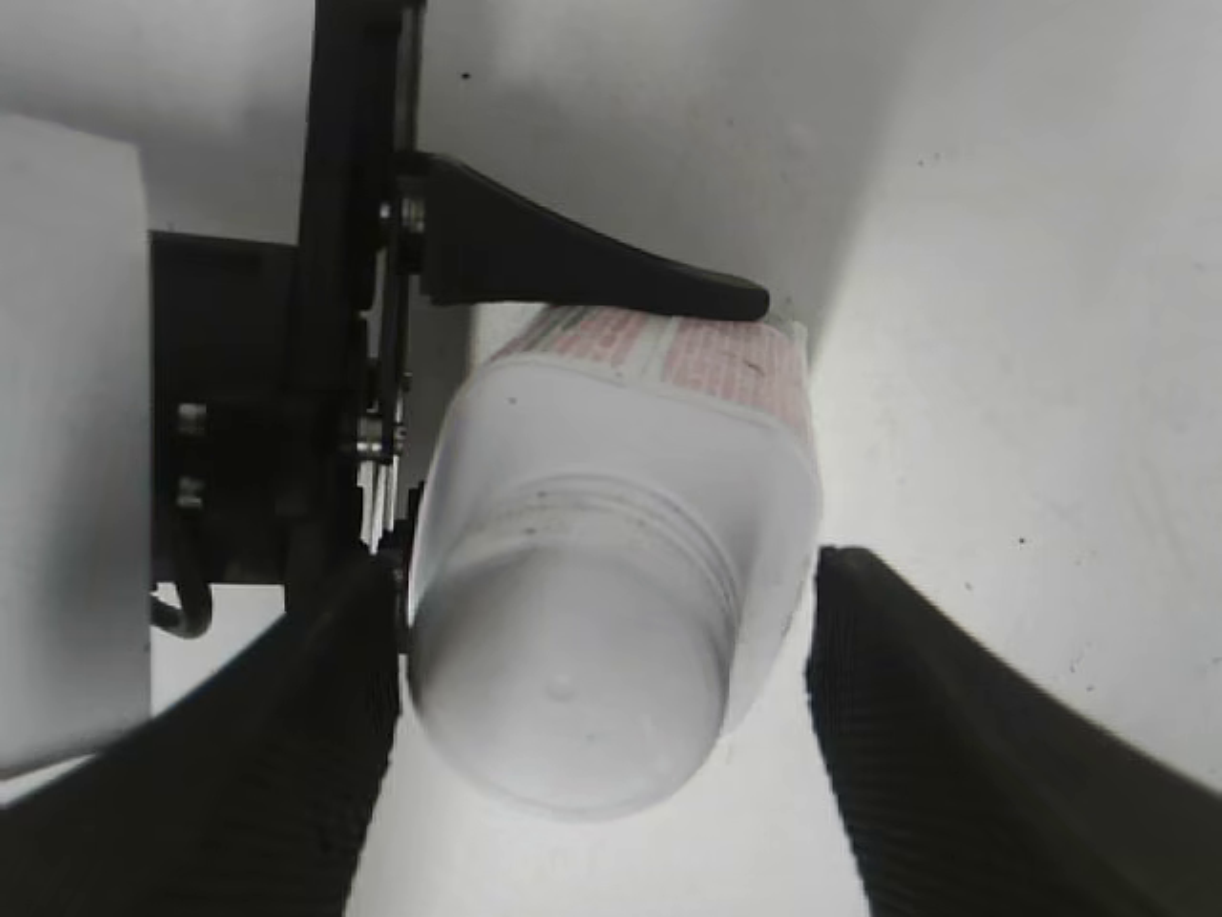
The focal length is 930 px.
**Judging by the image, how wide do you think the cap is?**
My estimate is 3.8 centimetres.

